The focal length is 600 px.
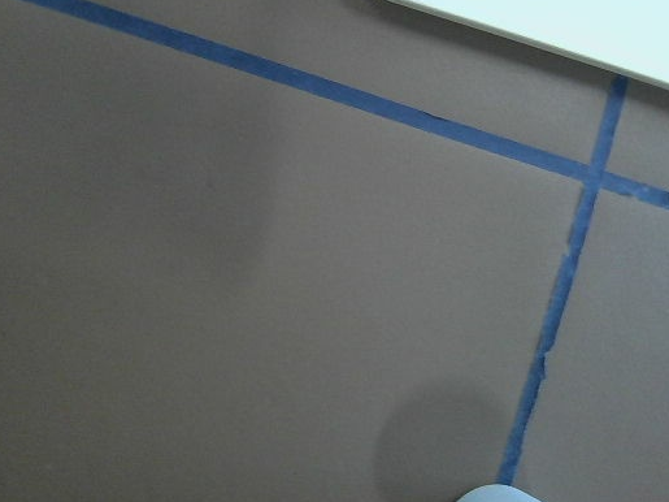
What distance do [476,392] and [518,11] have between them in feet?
0.684

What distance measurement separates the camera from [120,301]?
308mm

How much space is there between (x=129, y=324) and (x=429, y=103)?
19.3cm

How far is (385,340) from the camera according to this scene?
319 mm

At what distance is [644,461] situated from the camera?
1.081ft

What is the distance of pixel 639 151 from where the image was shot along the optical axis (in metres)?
0.333

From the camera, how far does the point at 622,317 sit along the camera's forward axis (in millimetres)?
330

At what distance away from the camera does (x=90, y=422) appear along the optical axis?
1.000 ft

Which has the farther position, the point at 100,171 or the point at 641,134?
the point at 641,134

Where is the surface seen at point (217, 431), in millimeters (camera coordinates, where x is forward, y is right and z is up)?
(310, -60, -92)

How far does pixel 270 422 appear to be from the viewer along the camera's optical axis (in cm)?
31.3

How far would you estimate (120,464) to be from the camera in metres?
0.306

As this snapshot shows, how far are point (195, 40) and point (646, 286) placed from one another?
0.277 meters

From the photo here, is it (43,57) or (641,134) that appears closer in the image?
(43,57)

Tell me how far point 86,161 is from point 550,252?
0.247 m

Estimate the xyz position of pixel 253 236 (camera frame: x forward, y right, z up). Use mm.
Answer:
(314, -41, 8)

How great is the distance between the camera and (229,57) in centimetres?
31.5

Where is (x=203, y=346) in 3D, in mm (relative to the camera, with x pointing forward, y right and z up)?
(311, -67, -49)

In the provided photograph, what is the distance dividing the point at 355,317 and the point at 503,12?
0.184 metres

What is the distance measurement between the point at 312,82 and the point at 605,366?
0.730 ft
